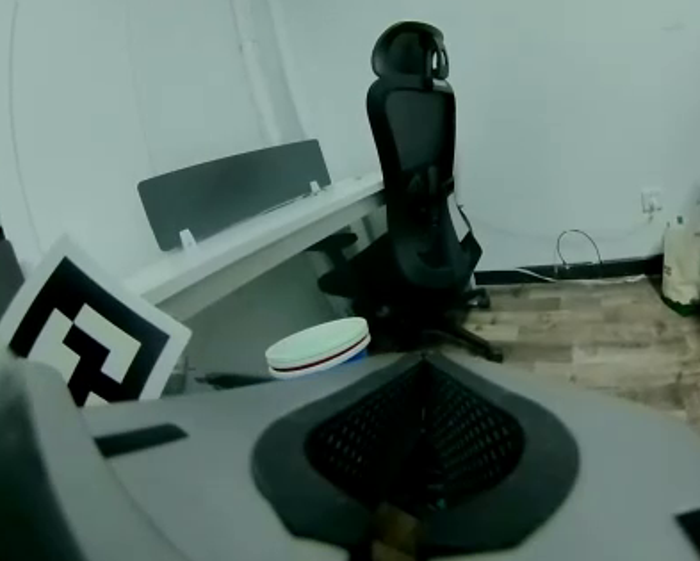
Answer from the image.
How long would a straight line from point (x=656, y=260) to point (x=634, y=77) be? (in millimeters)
They're about 815 millimeters apart.
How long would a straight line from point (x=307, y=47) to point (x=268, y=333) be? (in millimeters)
They're about 1457 millimeters apart.
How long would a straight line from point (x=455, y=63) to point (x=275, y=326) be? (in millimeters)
They're about 1408 millimeters apart.
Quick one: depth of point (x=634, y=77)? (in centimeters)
43.8 centimeters.
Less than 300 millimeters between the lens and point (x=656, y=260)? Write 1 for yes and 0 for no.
0
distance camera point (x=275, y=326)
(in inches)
Estimated at 50.4 inches.
